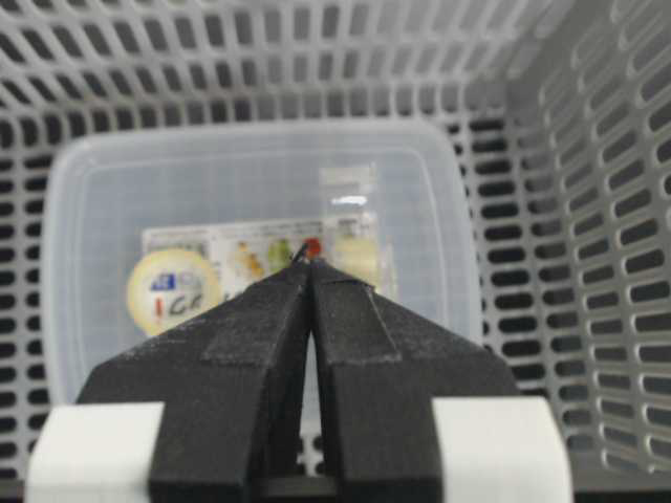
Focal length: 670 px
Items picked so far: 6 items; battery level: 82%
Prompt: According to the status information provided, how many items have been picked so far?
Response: So far, 6 items have been picked.

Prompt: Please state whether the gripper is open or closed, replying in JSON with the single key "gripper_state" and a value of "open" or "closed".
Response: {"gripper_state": "closed"}

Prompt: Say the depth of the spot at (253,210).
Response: about 332 mm

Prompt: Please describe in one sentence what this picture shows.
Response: A black gripper with white parts at its sides is positioned over a translucent plastic container holding a few small items, inside a grey perforated basket.

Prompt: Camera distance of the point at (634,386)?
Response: about 343 mm

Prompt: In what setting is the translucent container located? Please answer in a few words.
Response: Inside a grey perforated plastic basket.

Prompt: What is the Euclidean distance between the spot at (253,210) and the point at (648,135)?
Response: about 197 mm

